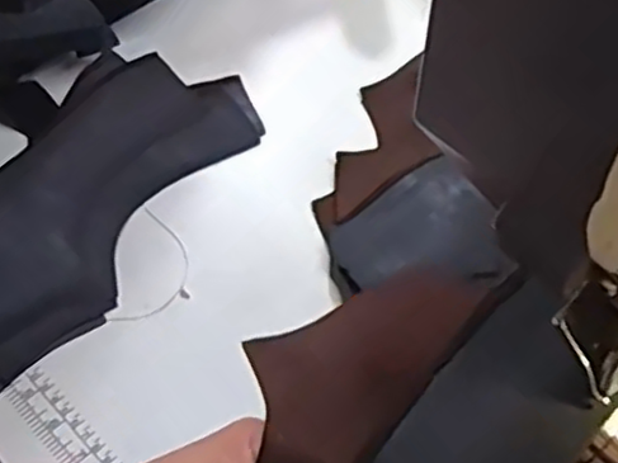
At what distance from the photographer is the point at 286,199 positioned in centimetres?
57.4

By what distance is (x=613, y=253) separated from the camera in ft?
0.633

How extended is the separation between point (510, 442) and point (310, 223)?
0.278m

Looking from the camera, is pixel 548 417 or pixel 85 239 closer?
pixel 548 417

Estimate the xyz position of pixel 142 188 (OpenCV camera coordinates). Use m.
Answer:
(-0.116, -0.030, 0.565)

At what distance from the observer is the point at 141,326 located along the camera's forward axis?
510mm

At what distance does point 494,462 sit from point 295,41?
44.2cm

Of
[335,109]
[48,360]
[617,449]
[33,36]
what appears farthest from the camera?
[335,109]

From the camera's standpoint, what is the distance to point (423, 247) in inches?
20.88

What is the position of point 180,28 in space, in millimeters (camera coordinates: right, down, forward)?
(-106, -168, 667)

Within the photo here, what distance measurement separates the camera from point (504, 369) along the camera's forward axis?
321mm

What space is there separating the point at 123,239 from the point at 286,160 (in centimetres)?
13.4

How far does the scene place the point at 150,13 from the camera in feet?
2.201

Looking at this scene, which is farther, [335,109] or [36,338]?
[335,109]

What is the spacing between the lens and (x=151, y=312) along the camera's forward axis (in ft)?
1.697

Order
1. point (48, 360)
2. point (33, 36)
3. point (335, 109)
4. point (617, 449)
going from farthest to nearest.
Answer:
point (335, 109), point (33, 36), point (48, 360), point (617, 449)

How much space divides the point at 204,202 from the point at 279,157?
0.067m

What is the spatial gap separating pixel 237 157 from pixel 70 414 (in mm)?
221

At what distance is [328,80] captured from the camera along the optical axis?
2.106 feet

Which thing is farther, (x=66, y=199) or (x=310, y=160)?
(x=310, y=160)

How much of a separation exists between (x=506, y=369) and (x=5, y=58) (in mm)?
407

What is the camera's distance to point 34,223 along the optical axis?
20.38 inches

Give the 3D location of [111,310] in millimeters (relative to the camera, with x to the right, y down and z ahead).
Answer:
(-125, 50, 512)
